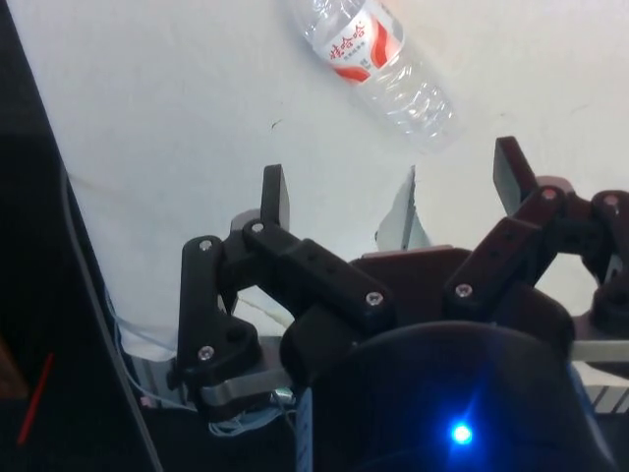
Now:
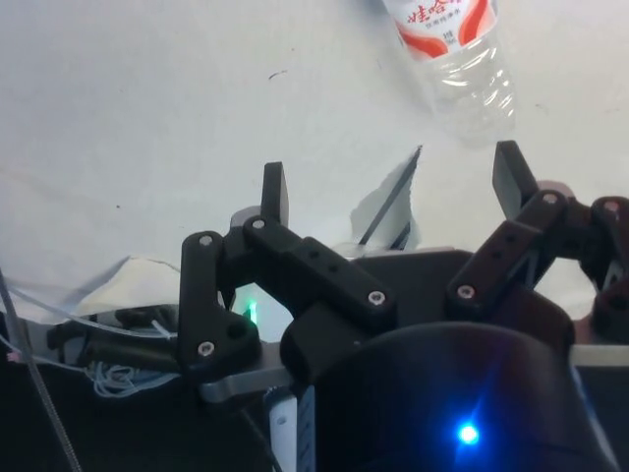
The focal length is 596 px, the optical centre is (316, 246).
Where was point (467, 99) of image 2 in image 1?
[404, 110]
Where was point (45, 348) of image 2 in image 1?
[166, 389]
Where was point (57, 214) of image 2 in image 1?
[152, 261]
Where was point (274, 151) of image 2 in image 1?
[295, 187]
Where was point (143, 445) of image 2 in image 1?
out of view
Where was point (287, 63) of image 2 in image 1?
[281, 113]
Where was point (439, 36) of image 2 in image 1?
[358, 65]
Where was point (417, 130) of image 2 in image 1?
[404, 152]
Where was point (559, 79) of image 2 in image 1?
[511, 88]
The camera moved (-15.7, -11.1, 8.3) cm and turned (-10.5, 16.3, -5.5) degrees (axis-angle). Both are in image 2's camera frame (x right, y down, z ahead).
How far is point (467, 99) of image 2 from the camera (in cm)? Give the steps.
Same point in image 1: (404, 110)
Lens distortion: small
Corrected for the turn = (404, 110) rotated by (10.5, -16.3, 5.5) degrees = (252, -9)
Shift in x = 252 - 467 = -215 px
Pixels from centre = 252 - 316 = -64 px
Depth = (focal length × move right - pixels from centre × move ahead) / shift = (596 × (-15.7) - (-64) × 8.3) / (-215) = (-9357.2 - (-531.2)) / (-215) = -8826 / (-215) = 41.1 cm
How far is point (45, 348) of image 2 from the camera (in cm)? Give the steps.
Same point in image 1: (166, 389)
Lens distortion: small
Corrected for the turn = (166, 389) rotated by (10.5, -16.3, 5.5) degrees = (-37, 262)
Shift in y = 262 - 348 = -86 px
Pixels from centre = 262 - 246 = 16 px
Depth = (focal length × move down - pixels from centre × move ahead) / shift = (596 × (-11.1) - 16 × 8.3) / (-86) = (-6615.6 - 132.8) / (-86) = -6748.4 / (-86) = 78.5 cm
